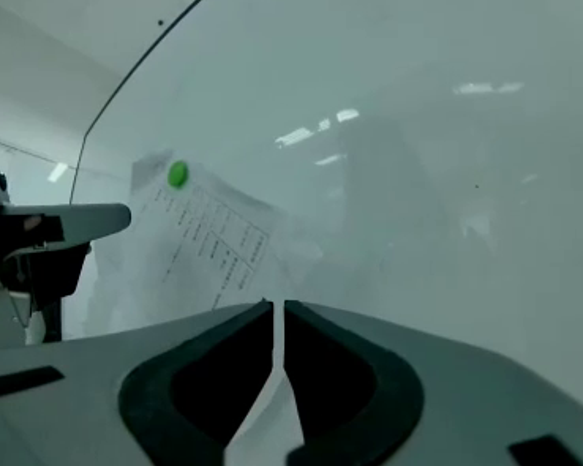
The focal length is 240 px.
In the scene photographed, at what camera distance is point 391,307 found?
0.12 meters

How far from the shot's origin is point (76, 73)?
1774 mm

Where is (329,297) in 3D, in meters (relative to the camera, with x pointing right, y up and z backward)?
(0.022, -0.038, -0.139)

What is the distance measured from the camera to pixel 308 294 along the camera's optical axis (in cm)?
14.6

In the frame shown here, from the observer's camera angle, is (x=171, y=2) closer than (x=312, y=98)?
No

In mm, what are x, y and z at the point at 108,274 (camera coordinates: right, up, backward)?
(-292, -78, -329)

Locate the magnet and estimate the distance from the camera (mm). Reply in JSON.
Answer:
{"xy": [179, 176], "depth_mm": 234}

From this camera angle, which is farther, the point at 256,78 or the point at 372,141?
the point at 256,78

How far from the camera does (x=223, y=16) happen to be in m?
0.25

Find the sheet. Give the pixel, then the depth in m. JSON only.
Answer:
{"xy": [215, 244], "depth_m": 0.196}

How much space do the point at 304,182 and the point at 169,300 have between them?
0.581 feet

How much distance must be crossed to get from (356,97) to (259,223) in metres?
0.11

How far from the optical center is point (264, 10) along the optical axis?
20.4 cm

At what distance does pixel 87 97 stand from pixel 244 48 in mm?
3273

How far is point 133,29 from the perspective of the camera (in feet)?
5.36

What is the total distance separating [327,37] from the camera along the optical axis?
15.6 centimetres

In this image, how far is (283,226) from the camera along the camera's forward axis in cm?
16.1

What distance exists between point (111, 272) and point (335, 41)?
1.386ft

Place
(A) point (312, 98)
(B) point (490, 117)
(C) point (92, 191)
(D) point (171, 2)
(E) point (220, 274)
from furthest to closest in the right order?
(D) point (171, 2)
(C) point (92, 191)
(E) point (220, 274)
(A) point (312, 98)
(B) point (490, 117)
